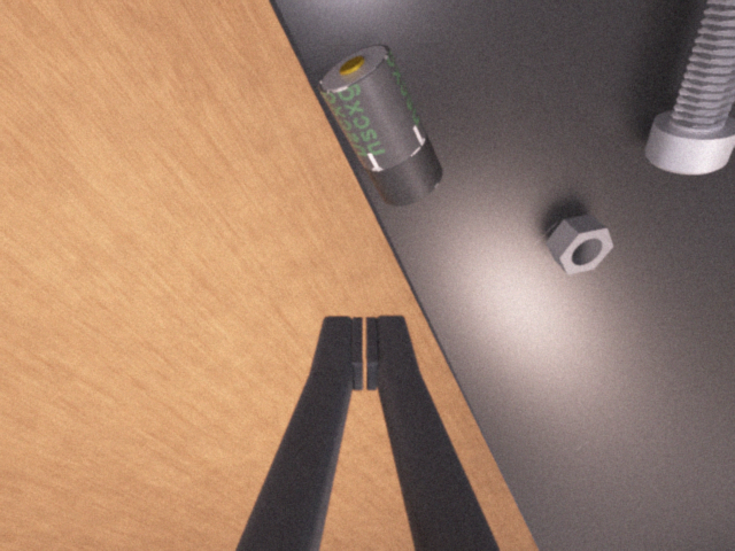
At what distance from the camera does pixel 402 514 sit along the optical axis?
1862 mm

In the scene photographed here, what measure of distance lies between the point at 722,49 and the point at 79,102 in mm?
778

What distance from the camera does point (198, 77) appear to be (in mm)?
696

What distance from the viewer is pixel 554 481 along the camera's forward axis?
1.435 ft

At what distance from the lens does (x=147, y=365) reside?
3.394 ft

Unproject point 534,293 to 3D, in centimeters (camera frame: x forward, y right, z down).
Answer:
(25.9, 9.5, 1.0)

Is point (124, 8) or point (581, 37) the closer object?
point (581, 37)

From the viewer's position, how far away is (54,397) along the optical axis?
1029mm

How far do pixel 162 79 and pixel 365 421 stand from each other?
1.057 metres

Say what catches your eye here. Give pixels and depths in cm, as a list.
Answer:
- battery (383,124): 14.8 cm
- nut (574,235): 22.0 cm

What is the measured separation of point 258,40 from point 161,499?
1330 millimetres

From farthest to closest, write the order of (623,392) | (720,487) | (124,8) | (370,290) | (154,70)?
(370,290)
(154,70)
(124,8)
(720,487)
(623,392)

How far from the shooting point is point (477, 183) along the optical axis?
0.203 m

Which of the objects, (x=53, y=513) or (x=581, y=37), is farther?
(x=53, y=513)

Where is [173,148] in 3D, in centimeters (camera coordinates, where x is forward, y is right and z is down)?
(75.3, -31.9, -20.9)

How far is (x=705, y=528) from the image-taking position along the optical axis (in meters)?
0.693

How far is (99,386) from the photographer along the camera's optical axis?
3.409 ft

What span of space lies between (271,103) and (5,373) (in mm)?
802
